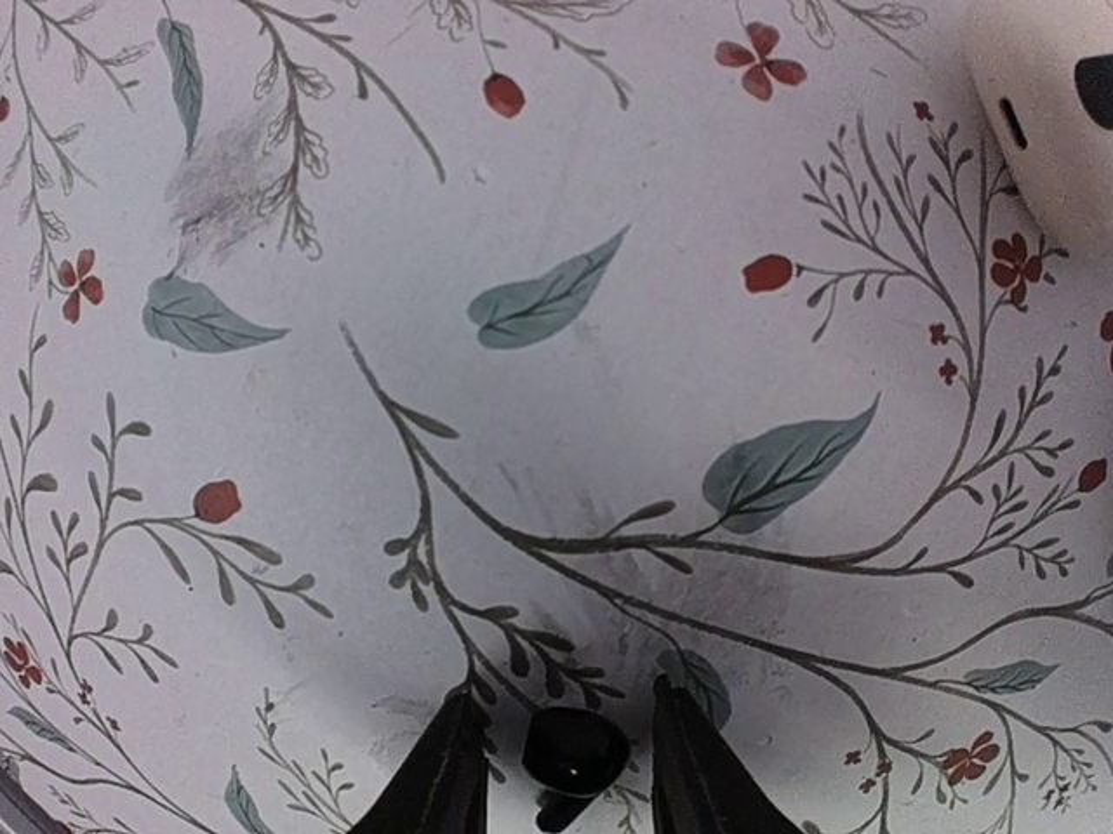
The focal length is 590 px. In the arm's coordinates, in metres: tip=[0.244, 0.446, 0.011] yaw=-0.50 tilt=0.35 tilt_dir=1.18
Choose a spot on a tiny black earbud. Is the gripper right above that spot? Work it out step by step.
Tiny black earbud: at (574, 756)
Spot straight below the gripper: (566, 717)
Gap right in the image: about 0.002 m
Gap up in the image: about -0.007 m
Image right, in the arm's axes = (cos(yaw), sin(yaw)) = (cos(-0.50), sin(-0.50)) = (0.878, -0.479)
Image up, in the arm's axes = (-sin(yaw), cos(yaw)) = (0.479, 0.878)
Move = gap right * image right + gap up * image up = 0.002 * (0.878, -0.479) + (-0.007) * (0.479, 0.878) = (-0.002, -0.007) m
Goal = tip + move = (0.244, 0.446) + (-0.002, -0.007) = (0.242, 0.439) m
Distance to move = sqrt((-0.002)^2 + (-0.007)^2) = 0.007 m
Lined up (within 0.02 m)? 0.007 < 0.02, so yes
